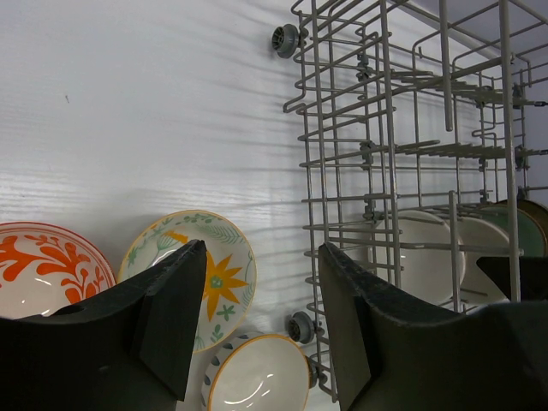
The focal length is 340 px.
Seen from the camera, the spot at 134,123 lies at a depth of 30.7 cm.
The camera's distance to the spot at 176,364 comes out to 10.6 cm.
From the viewpoint of this photo, the spot at 397,291 is 8.7 cm away.
The camera's distance to the spot at 311,351 comes out to 39.6 cm.
